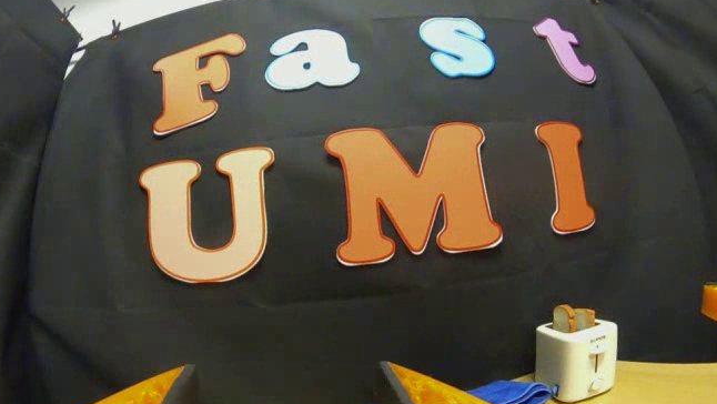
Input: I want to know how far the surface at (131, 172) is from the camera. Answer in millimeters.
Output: Approximately 705 mm
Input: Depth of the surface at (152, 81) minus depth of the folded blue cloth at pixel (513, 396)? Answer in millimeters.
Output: Approximately 242 mm
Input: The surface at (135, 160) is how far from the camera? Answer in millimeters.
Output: Approximately 714 mm
